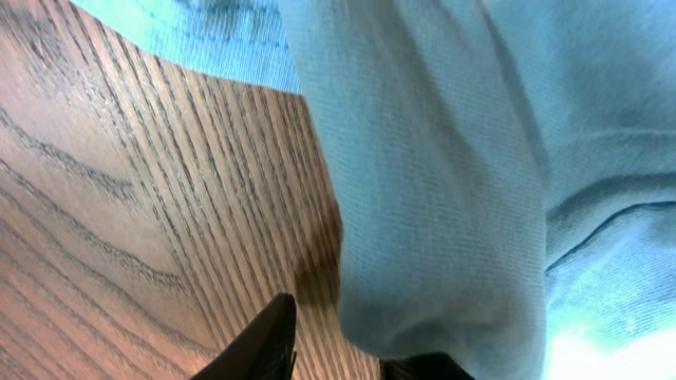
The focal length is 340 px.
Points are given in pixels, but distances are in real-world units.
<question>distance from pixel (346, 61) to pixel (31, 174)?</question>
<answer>8.6 cm</answer>
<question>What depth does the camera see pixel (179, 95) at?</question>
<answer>7.9 cm</answer>
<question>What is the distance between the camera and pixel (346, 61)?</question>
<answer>6.6 cm</answer>
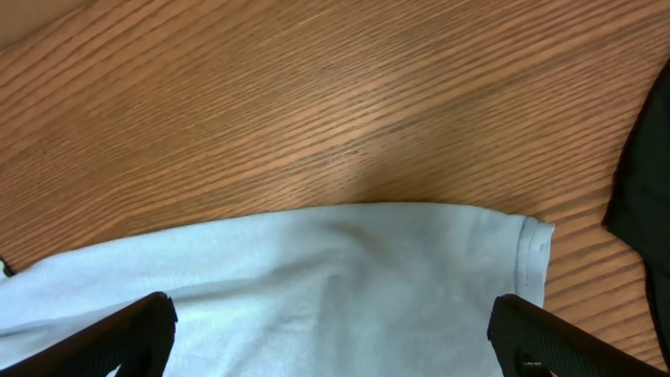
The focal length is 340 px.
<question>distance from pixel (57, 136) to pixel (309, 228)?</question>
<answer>20.2 cm</answer>
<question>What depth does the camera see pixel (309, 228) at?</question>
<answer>22.7 cm</answer>
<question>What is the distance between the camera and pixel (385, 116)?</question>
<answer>21.8 cm</answer>
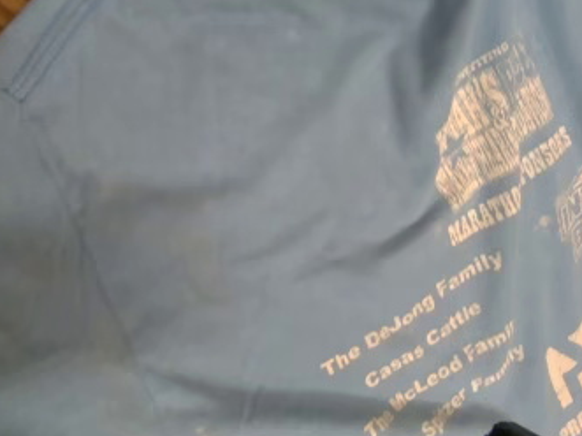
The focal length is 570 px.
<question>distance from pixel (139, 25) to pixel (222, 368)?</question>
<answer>15.9 cm</answer>
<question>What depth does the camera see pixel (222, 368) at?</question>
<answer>26.8 cm</answer>
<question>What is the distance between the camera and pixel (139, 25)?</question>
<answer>23.7 cm</answer>
